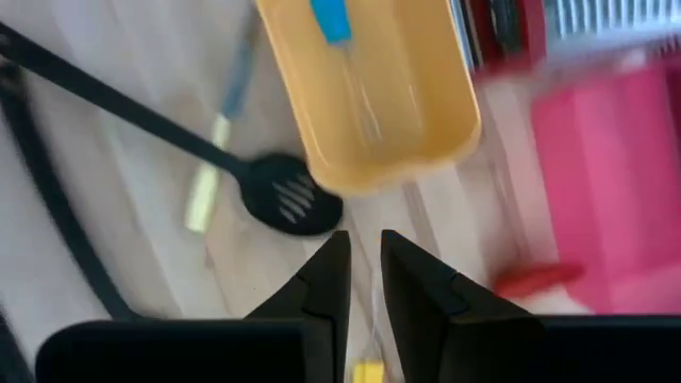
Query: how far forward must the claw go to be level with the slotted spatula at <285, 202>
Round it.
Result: Estimated 21 cm.
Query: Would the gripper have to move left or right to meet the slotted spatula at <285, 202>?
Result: From what I can see, left.
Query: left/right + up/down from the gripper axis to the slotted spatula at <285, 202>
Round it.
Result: It's 6 cm to the left and 7 cm down.
